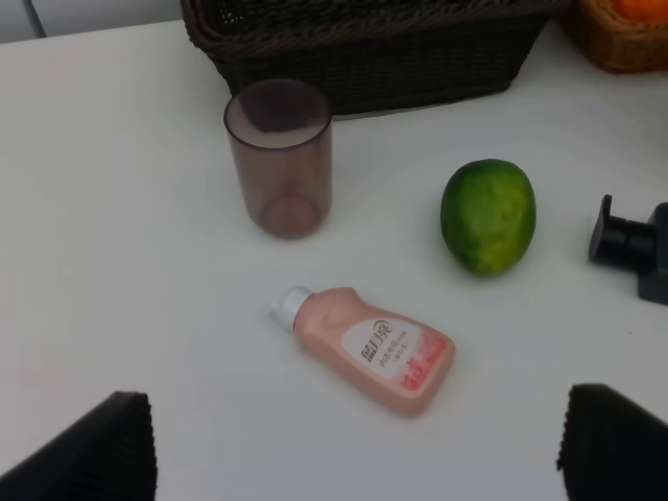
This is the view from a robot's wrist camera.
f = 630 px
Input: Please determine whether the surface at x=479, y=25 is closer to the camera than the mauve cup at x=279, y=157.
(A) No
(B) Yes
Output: A
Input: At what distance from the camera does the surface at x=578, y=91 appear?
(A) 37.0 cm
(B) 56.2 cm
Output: B
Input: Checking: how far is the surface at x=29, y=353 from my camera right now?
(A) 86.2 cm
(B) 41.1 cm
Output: B
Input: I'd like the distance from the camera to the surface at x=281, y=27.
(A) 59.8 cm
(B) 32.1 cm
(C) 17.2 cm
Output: A
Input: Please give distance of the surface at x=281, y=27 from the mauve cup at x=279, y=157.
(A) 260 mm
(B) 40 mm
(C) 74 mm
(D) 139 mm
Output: A
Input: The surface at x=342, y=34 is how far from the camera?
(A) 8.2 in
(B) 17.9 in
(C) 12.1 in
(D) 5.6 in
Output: B
